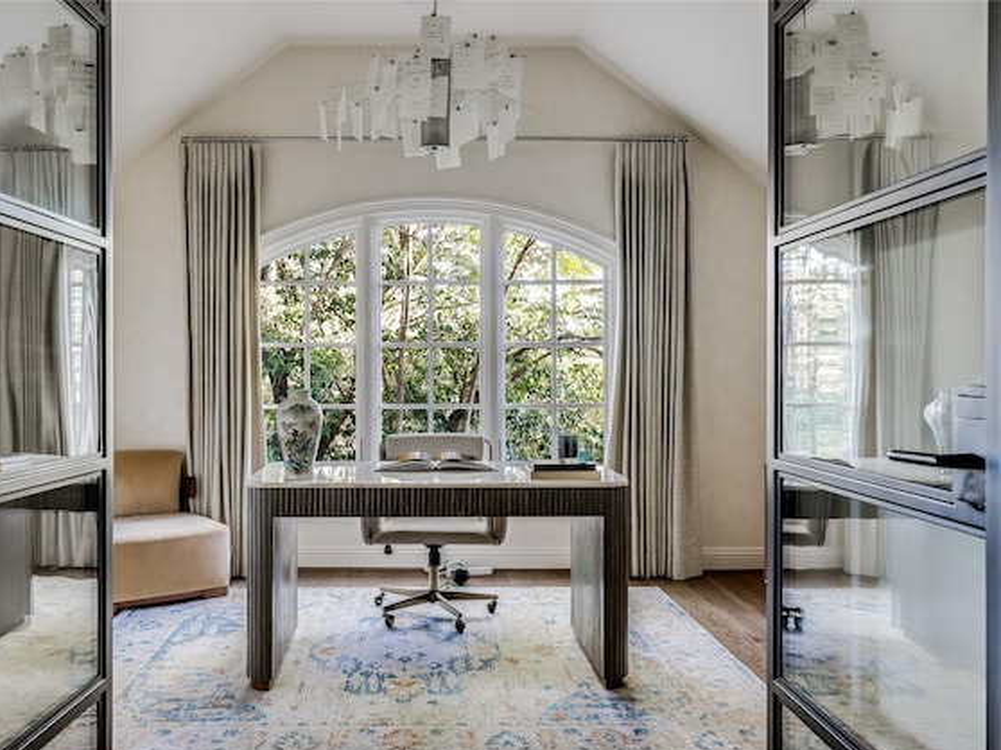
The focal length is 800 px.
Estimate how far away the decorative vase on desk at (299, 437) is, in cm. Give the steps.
Edge pixels: (298, 388), (298, 476)
True size ≈ 35.6 cm
Size in pixels = 476 - 388 = 88 px
Distance = focal length × true size / size in pixels = 800 × 35.6 / 88 = 323.6 cm
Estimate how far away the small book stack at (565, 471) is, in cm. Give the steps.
Edge pixels: (529, 470), (600, 470)
True size ≈ 28.1 cm
Size in pixels = 600 - 529 = 71 px
Distance = focal length × true size / size in pixels = 800 × 28.1 / 71 = 316.6 cm
